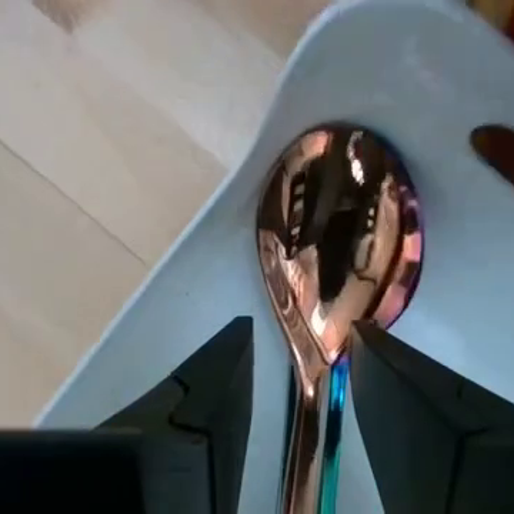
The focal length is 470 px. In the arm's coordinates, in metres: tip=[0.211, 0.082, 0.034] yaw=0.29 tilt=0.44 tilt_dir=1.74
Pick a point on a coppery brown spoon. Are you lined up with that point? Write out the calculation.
Coppery brown spoon: at (339, 250)
Where the gripper would land: (290, 328)
Offset right in the picture ~ 0.014 m
Offset up in the picture ~ 0.024 m
Picture right, in the arm's axes = (cos(yaw), sin(yaw)) = (cos(0.29), sin(0.29)) = (0.958, 0.286)
Picture up, in the arm's axes = (-sin(yaw), cos(yaw)) = (-0.286, 0.958)
Move = offset right * picture right + offset up * picture up = 0.014 * (0.958, 0.286) + 0.024 * (-0.286, 0.958) = (0.007, 0.027) m
New position = tip + move = (0.211, 0.082) + (0.007, 0.027) = (0.218, 0.109) m
Length of the move = sqrt(0.007**2 + 0.027**2) = 0.028 m
Lined up (within 0.02 m)? 0.028 >= 0.02, so no
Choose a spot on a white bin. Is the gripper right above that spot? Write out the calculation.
White bin: at (474, 321)
Where the gripper would land: (290, 328)
Offset right in the picture ~ 0.064 m
Offset up in the picture ~ 0.001 m
Picture right, in the arm's axes = (cos(yaw), sin(yaw)) = (cos(0.29), sin(0.29)) = (0.958, 0.286)
Picture up, in the arm's axes = (-sin(yaw), cos(yaw)) = (-0.286, 0.958)
Move = offset right * picture right + offset up * picture up = 0.064 * (0.958, 0.286) + 0.001 * (-0.286, 0.958) = (0.061, 0.019) m
New position = tip + move = (0.211, 0.082) + (0.061, 0.019) = (0.272, 0.101) m
Length of the move = sqrt(0.061**2 + 0.019**2) = 0.064 m
Lined up (within 0.02 m)? 0.064 >= 0.02, so no
